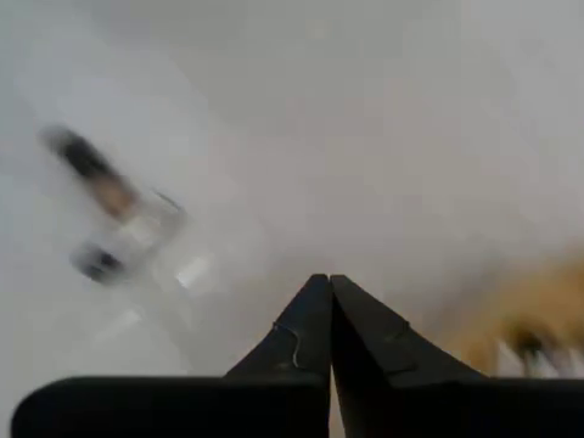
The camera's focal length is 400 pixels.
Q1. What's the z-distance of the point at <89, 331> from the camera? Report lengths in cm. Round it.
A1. Around 18 centimeters.

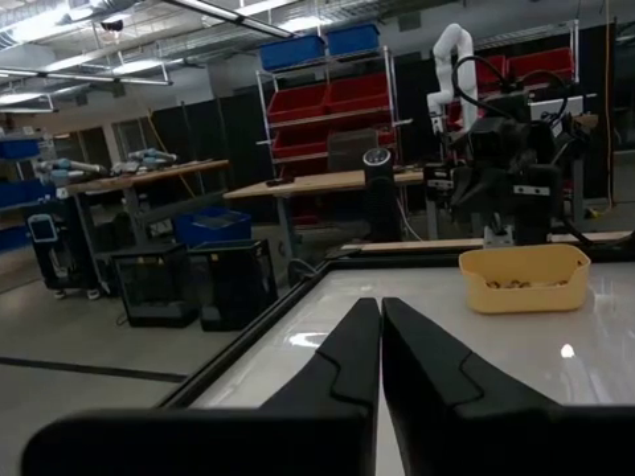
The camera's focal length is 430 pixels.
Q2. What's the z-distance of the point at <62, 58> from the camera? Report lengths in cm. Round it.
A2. Around 491 centimeters.

